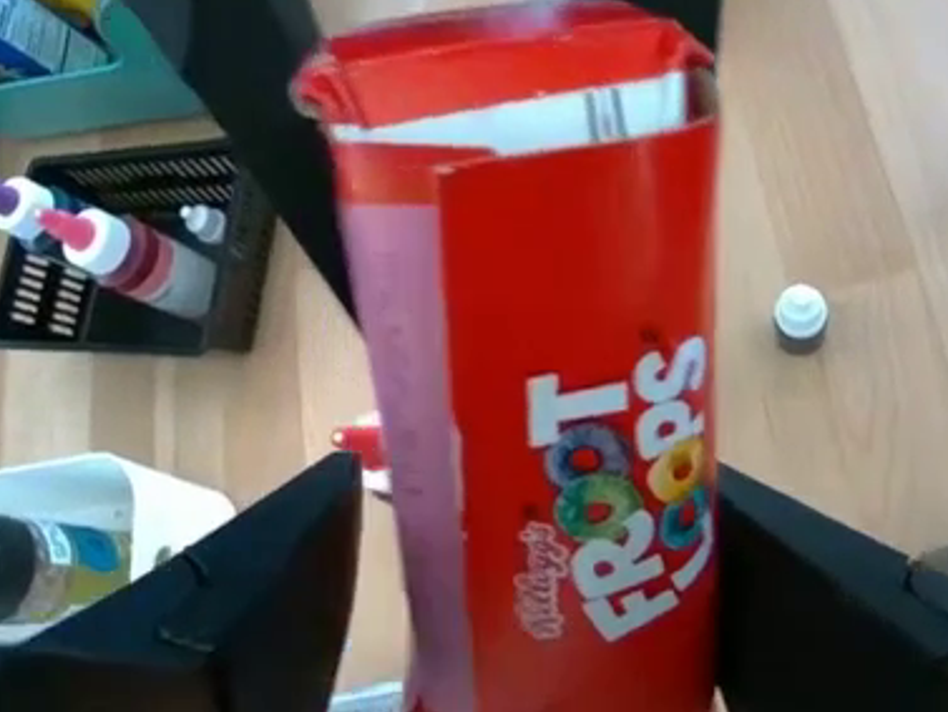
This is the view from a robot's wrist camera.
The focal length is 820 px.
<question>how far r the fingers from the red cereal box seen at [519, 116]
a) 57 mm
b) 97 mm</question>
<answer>a) 57 mm</answer>
